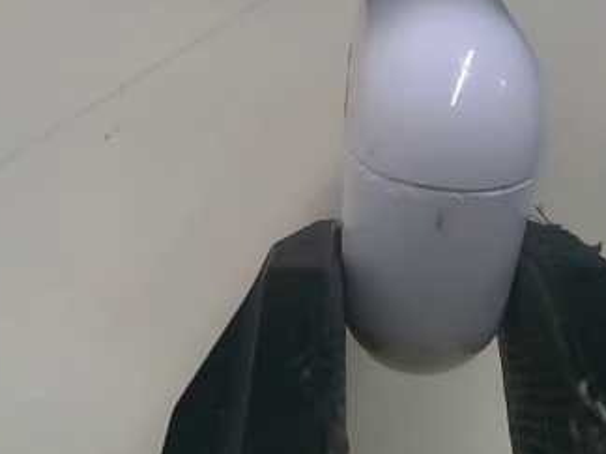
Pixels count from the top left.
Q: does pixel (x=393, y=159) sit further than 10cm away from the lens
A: Nope.
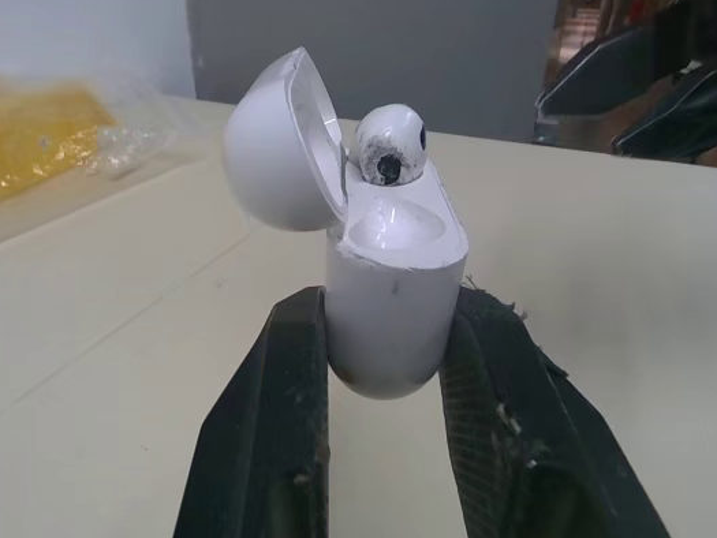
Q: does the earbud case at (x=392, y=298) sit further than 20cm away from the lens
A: Nope.
